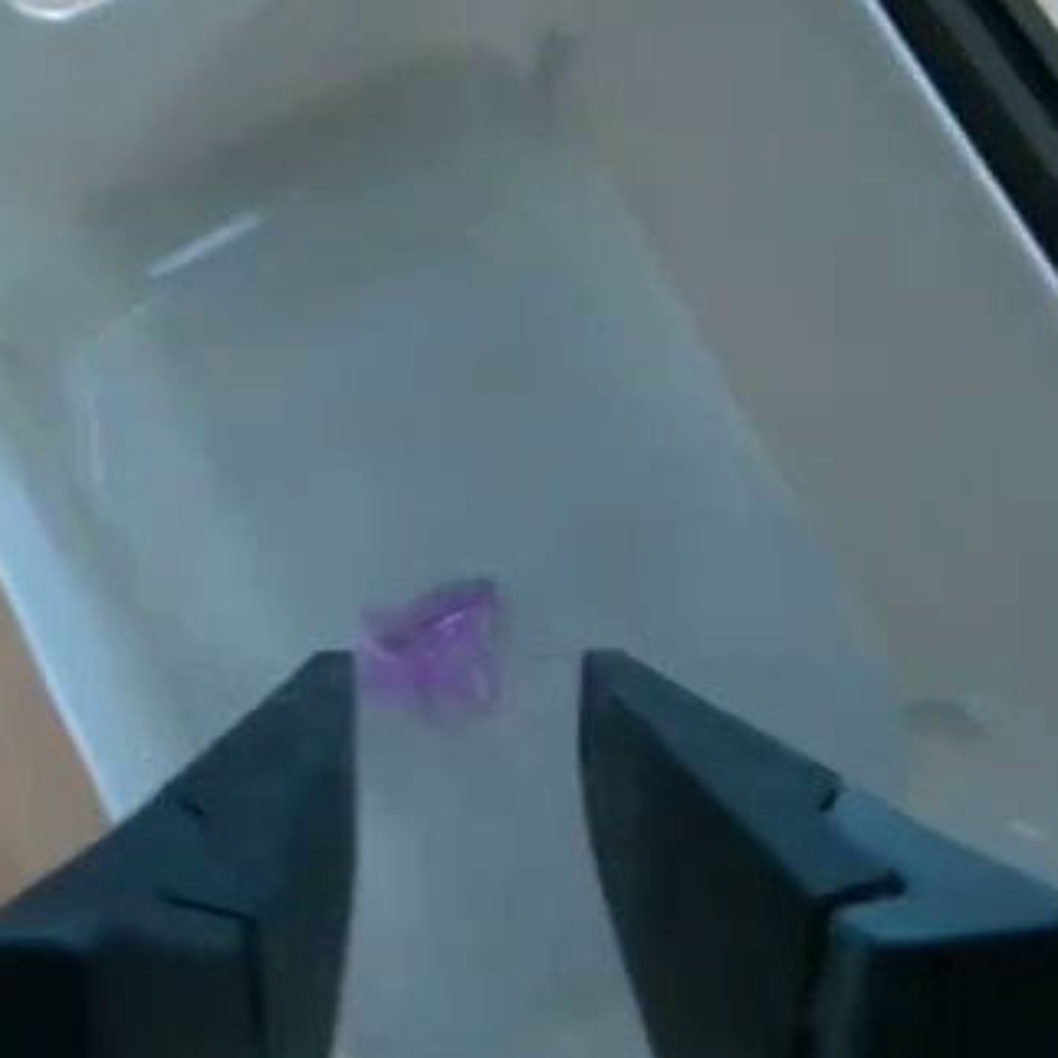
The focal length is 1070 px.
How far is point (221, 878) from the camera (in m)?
0.06
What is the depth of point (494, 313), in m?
0.21
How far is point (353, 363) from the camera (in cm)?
20.8
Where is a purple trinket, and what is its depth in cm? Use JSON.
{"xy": [432, 645], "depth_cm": 20.1}
